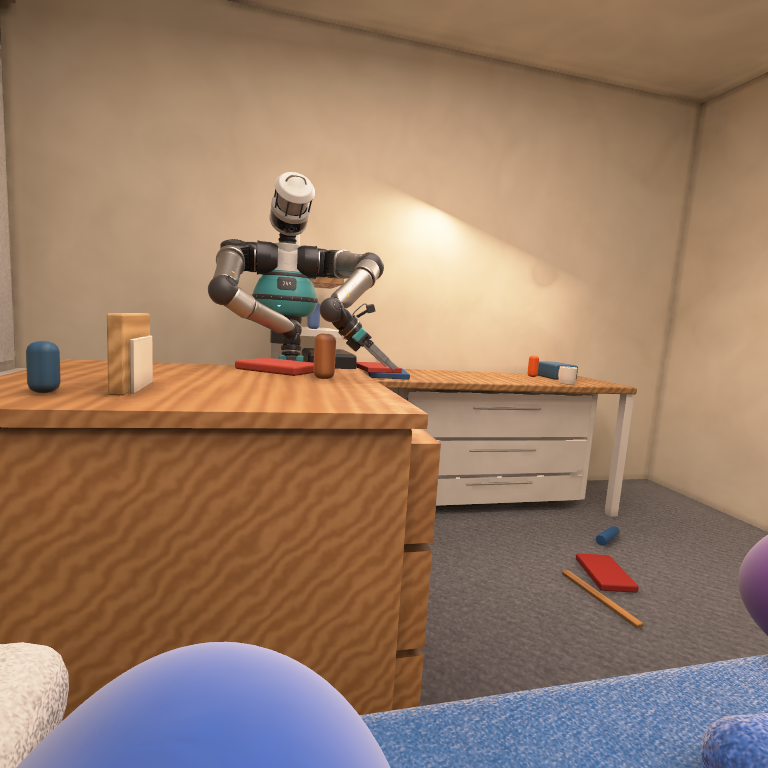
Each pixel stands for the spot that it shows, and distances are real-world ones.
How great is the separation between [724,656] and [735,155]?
2851 millimetres

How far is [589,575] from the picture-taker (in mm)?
2032

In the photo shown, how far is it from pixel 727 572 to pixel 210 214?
10.130 ft

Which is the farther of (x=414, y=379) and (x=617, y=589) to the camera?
(x=414, y=379)

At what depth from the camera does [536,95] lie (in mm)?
2846

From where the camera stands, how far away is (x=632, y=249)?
316.5 cm

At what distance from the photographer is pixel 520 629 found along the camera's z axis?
165.6 centimetres

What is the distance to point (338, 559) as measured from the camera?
95.8cm

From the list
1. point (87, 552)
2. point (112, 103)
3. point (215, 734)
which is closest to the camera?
point (215, 734)

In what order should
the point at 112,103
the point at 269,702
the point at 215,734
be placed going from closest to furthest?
the point at 215,734 < the point at 269,702 < the point at 112,103

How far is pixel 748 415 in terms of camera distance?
9.081 ft

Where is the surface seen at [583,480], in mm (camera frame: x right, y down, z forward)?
(1175, 568, 2768)

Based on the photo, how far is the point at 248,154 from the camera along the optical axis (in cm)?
251.4

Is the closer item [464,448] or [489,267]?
[464,448]

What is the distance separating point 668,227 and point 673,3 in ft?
4.471

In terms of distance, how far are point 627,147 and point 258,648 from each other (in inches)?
142.68

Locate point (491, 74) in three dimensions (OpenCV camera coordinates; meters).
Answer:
(0.632, -1.819, 2.762)

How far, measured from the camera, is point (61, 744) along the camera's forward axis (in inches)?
9.38

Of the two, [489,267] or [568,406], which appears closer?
[568,406]

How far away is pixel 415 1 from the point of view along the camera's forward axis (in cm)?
230.4

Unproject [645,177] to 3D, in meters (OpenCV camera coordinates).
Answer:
(1.729, -1.366, 3.107)

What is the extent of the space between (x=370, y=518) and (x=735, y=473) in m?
2.863

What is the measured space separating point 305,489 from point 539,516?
209.7cm
